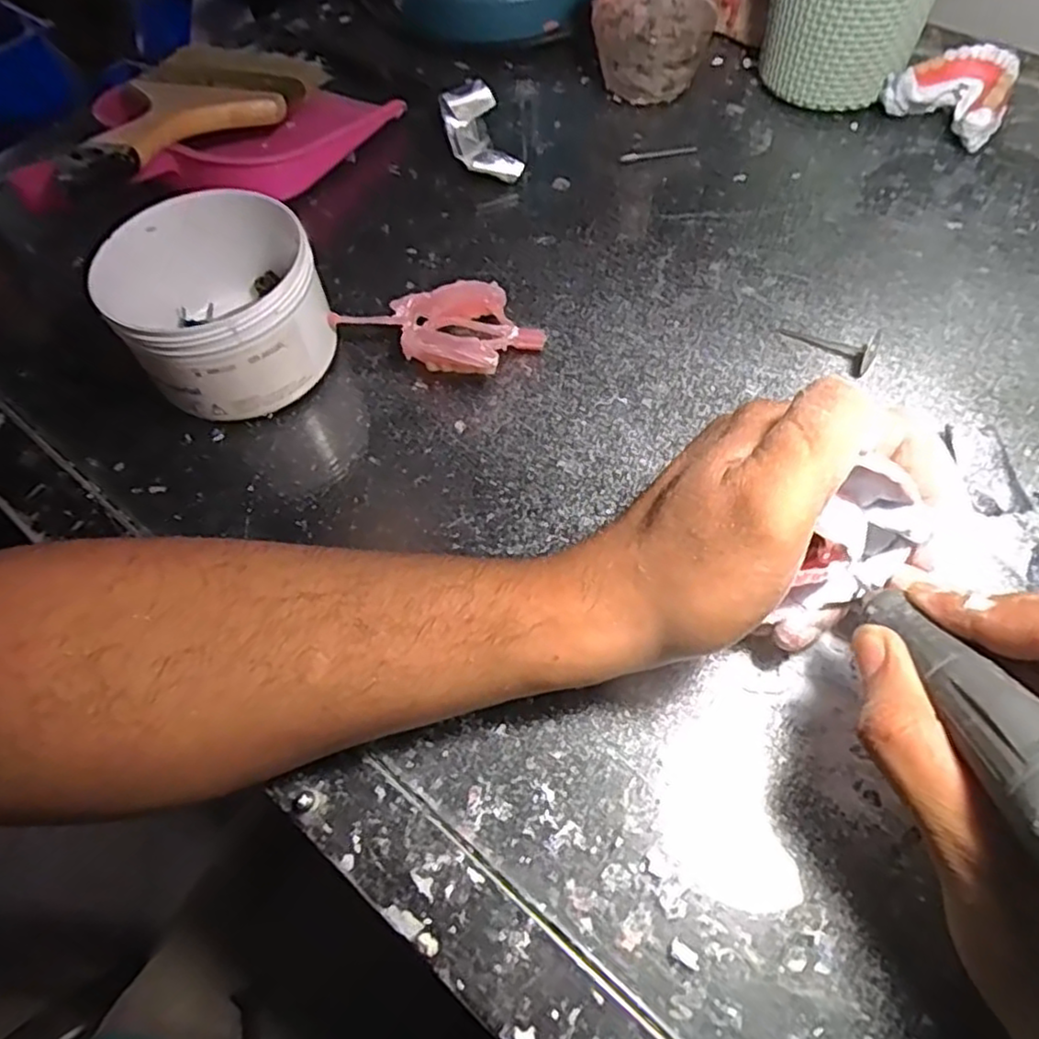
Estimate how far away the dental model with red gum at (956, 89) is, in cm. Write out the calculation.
Edge pixels: (889, 76), (999, 128)
Real span ~ 7.2 cm
Span in pixels = sqrt((999 - 889)**2 + (128 - 76)**2) = 122 px
Focal length ~ 700 px
Depth = focal length * real span / span in pixels = 700 * 7.2 / 122 = 41.3 cm
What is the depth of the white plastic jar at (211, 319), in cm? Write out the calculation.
Edge pixels: (93, 305), (329, 305)
Real span ~ 10.9 cm
Span in pixels = 329 - 93 = 236 px
Depth = focal length * real span / span in pixels = 700 * 10.9 / 236 = 32.3 cm
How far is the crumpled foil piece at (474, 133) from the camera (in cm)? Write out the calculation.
Edge pixels: (464, 83), (509, 184)
Real span ~ 6.6 cm
Span in pixels = sqrt((509 - 464)**2 + (184 - 83)**2) = 111 px
Depth = focal length * real span / span in pixels = 700 * 6.6 / 111 = 41.6 cm
